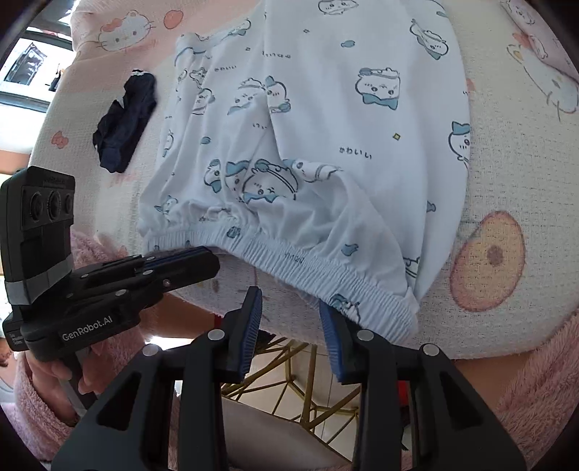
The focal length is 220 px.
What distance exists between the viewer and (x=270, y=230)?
12.8 centimetres

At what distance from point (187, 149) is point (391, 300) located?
187 mm

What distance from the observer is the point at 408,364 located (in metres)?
0.063

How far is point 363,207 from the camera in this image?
10.5 cm

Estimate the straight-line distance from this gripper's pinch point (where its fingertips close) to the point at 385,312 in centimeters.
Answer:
5.7

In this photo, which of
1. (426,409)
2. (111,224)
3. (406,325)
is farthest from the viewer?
(111,224)

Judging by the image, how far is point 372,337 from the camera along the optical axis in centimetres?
7.5

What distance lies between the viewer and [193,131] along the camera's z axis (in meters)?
0.168

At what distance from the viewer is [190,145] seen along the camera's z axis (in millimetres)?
168

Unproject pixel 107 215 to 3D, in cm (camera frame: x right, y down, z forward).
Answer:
(-29.1, -3.9, 27.0)

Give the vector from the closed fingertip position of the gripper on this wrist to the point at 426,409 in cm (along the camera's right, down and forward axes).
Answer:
(4.0, 1.4, -8.6)

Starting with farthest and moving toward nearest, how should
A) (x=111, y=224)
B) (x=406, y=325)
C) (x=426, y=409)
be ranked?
(x=111, y=224) → (x=406, y=325) → (x=426, y=409)

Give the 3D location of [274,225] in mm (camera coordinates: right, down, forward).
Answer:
(-8, -9, 127)

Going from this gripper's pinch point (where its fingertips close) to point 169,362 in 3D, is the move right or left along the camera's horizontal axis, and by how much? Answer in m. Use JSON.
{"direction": "left", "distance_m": 0.043}

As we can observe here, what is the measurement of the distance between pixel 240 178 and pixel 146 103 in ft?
0.889

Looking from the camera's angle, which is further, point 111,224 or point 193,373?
point 111,224

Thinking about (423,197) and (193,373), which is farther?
(423,197)

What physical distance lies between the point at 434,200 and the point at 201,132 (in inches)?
7.21

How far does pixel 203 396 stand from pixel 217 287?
0.111 m

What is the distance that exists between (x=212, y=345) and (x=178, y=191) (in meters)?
0.140

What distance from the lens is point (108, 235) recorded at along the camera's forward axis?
0.851 feet

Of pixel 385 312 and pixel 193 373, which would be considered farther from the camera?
pixel 385 312

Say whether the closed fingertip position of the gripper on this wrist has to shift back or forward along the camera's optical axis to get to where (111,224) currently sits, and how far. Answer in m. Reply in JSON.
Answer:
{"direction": "forward", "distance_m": 0.128}

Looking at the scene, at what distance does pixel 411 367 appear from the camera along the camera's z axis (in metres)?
0.061

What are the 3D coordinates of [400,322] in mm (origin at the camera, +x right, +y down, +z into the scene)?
(53, 39, 92)

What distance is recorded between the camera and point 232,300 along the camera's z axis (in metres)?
0.147
